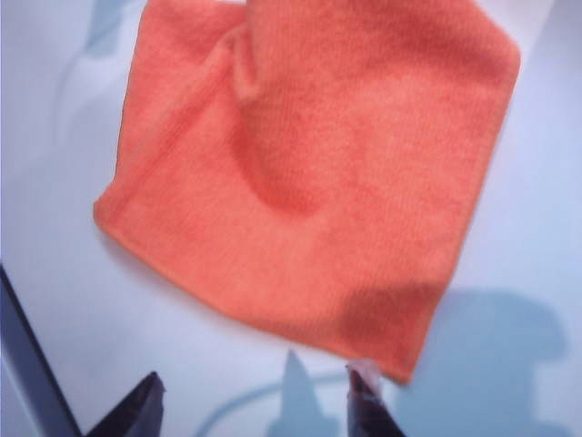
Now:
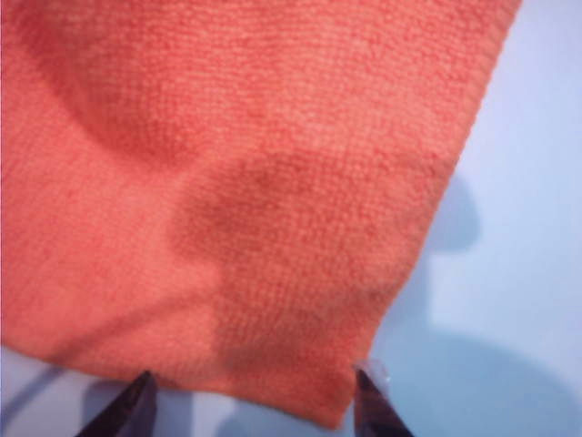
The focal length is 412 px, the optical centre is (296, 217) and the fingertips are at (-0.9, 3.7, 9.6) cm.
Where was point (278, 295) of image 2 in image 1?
[365, 279]
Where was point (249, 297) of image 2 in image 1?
[348, 279]
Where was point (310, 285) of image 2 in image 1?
[384, 273]
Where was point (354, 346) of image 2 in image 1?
[416, 326]
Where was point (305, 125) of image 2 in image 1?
[379, 186]
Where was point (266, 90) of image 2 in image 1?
[358, 170]
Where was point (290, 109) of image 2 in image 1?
[371, 179]
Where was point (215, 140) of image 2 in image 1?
[329, 198]
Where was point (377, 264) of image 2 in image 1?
[426, 265]
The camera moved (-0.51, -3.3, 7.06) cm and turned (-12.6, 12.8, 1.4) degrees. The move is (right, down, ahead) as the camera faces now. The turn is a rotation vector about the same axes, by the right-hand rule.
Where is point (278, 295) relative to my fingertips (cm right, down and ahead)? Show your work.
Match in image 1: (365, 279)
Lens distortion: small
Without the rotation = (365, 279) rotated by (12.6, -12.8, -1.4) degrees = (272, 187)
Parallax in y = 187 − 295 = -108 px
Pixels from centre = 187 − 217 = -30 px
Depth = (focal length × move down − pixels from centre × move ahead) / parallax = (412 × (-3.3) − (-30) × 7.06) / (-108) = (-1359.6 − (-211.8)) / (-108) = -1147.8 / (-108) = 10.6 cm
Right of the camera = (x − centre x) × depth / focal length = (278 − 296) × 10.6 / 412 = -0.5 cm
Down from the camera = (y − centre y) × depth / focal length = (295 − 217) × 10.6 / 412 = 2.0 cm
Offset = (right, down, depth) − fingertips = (-0.5, 2.0, 10.6) − (-0.9, 3.7, 9.6) = (0.4, -1.7, 1.0) cm
Between the fingers? no
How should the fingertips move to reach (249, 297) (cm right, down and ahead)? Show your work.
Match in image 1: (348, 279)
Lens distortion: small
Without the rotation = (348, 279) rotated by (12.6, -12.8, -1.4) degrees = (256, 187)
Parallax in y = 187 − 297 = -110 px
Pixels from centre = 187 − 217 = -30 px
Depth = (focal length × move down − pixels from centre × move ahead) / parallax = (412 × (-3.3) − (-30) × 7.06) / (-110) = (-1359.6 − (-211.8)) / (-110) = -1147.8 / (-110) = 10.4 cm
Right of the camera = (x − centre x) × depth / focal length = (249 − 296) × 10.4 / 412 = -1.2 cm
Down from the camera = (y − centre y) × depth / focal length = (297 − 217) × 10.4 / 412 = 2.0 cm
Offset = (right, down, depth) − fingertips = (-1.2, 2.0, 10.4) − (-0.9, 3.7, 9.6) = (-0.3, -1.7, 0.8) cm
Between the fingers? no
